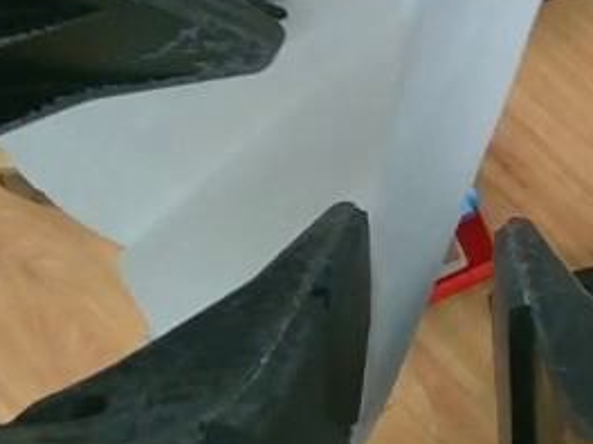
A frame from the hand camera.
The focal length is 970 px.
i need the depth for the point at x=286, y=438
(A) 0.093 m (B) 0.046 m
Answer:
(A) 0.093 m
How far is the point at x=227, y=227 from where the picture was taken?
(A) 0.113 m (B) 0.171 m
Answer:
(B) 0.171 m
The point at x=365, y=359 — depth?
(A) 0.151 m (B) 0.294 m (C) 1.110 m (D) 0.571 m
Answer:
(A) 0.151 m
